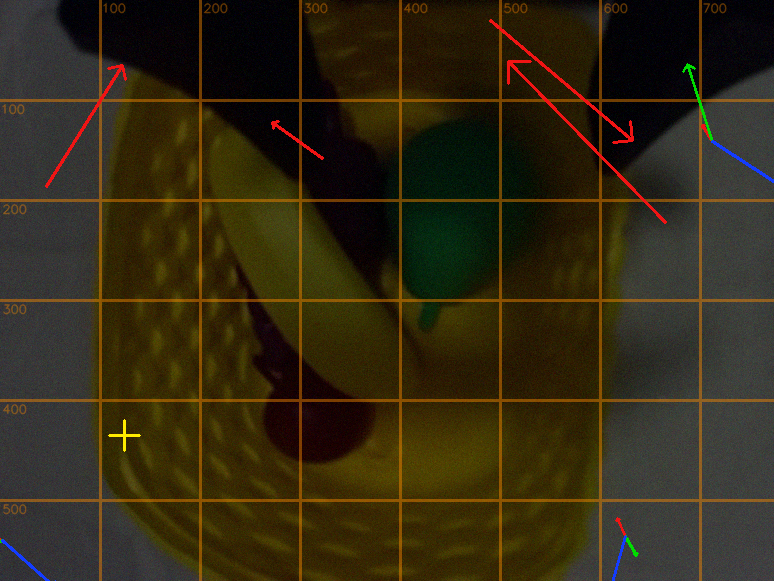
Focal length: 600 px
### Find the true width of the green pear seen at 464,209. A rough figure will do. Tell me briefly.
Something like 6 centimeters.

